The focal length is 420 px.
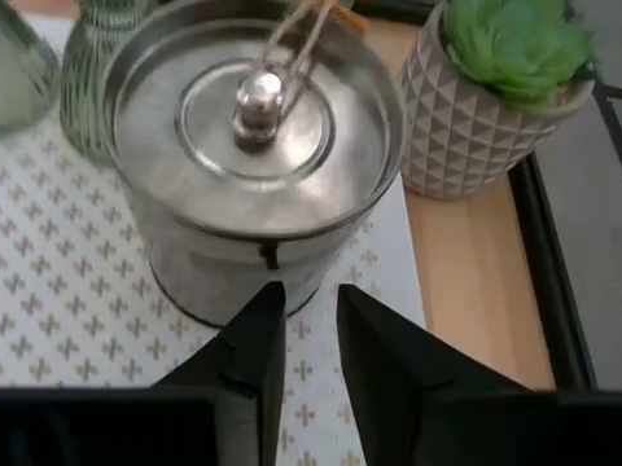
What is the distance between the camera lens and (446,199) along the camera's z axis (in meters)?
0.412

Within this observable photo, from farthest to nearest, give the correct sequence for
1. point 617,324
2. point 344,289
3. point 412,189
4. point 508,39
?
point 617,324
point 412,189
point 508,39
point 344,289

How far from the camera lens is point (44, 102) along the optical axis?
0.184m

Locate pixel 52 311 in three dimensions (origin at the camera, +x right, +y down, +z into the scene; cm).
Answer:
(-9.9, 3.0, 15.2)

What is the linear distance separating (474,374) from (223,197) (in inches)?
2.32

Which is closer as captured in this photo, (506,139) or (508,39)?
(508,39)

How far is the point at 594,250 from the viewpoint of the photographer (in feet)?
5.282

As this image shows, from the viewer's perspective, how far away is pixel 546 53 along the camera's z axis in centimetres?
29.4

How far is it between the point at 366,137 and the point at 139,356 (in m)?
0.114

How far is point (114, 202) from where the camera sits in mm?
176

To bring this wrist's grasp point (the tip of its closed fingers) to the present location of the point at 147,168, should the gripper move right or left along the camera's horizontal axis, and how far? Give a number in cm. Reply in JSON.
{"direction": "left", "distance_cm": 3.7}

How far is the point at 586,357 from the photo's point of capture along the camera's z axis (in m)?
0.359

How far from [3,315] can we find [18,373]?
2.3cm

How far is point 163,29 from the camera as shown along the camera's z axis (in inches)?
4.05

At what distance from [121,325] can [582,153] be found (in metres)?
2.059

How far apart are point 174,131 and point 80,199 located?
0.103 m

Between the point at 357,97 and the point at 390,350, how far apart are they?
0.068 m

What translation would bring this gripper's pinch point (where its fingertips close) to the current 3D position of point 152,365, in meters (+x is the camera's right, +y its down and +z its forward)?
(-0.060, 0.031, 0.042)

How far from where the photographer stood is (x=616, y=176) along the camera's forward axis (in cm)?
180.0

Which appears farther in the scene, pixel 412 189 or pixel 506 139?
pixel 412 189

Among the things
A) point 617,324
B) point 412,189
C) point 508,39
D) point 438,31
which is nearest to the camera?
point 508,39

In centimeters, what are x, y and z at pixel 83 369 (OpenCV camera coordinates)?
(-8.3, 5.0, 14.6)

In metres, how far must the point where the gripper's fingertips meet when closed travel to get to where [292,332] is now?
0.064

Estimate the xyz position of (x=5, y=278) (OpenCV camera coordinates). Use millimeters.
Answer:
(-119, 18, 153)

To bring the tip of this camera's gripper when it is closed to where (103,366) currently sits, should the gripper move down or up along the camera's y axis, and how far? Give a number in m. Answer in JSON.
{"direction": "down", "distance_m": 0.031}

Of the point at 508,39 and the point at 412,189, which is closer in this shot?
the point at 508,39

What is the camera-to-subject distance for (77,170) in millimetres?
178
